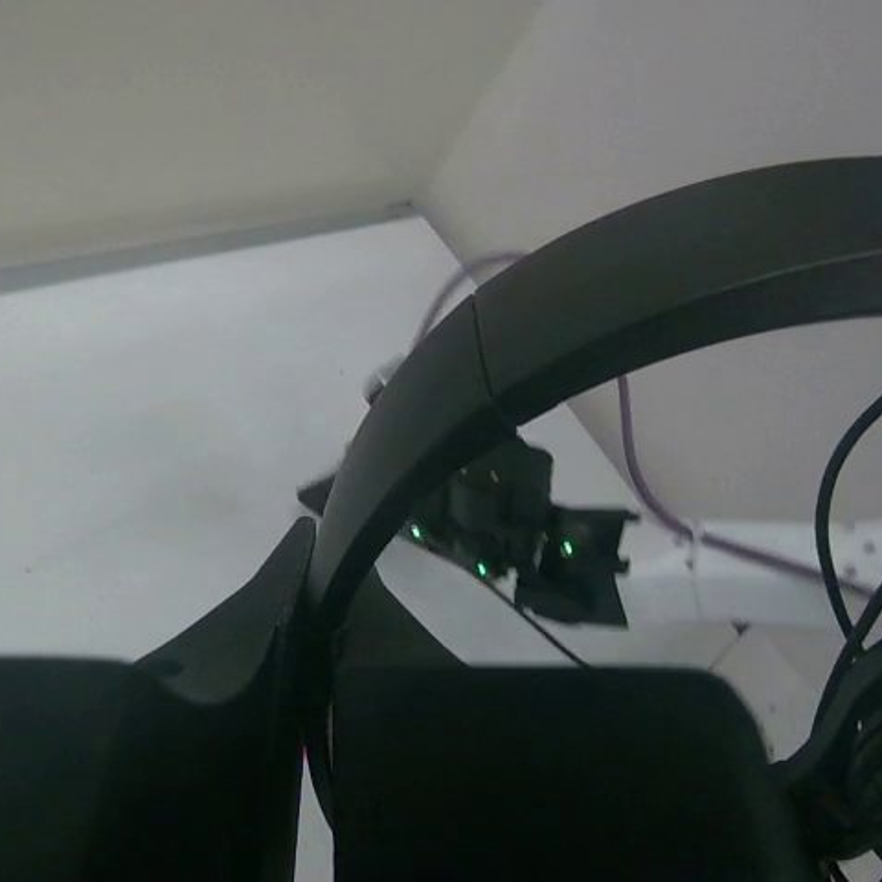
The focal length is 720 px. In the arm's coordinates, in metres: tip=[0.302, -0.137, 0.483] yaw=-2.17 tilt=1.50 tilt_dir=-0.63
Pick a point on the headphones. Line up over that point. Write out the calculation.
Headphones: at (785, 247)
Where the gripper would land: (84, 823)
Error right in the image ≈ 0.006 m
Error up in the image ≈ -0.021 m (measured parallel to the ground, though from here the point appears above the landing spot)
Image right, in the arm's axes = (cos(yaw), sin(yaw)) = (cos(-2.17), sin(-2.17)) = (-0.564, -0.826)
Image up, in the arm's axes = (-sin(yaw), cos(yaw)) = (0.826, -0.564)
Move = error right · image right + error up · image up = 0.006 · (-0.564, -0.826) + (-0.021) · (0.826, -0.564) = (-0.021, 0.007) m
Target = tip + move = (0.302, -0.137) + (-0.021, 0.007) = (0.281, -0.130) m
Distance to move = √((-0.021)² + 0.007²) = 0.022 m
Lined up already (within 0.02 m)? 0.022 ≥ 0.02, so no
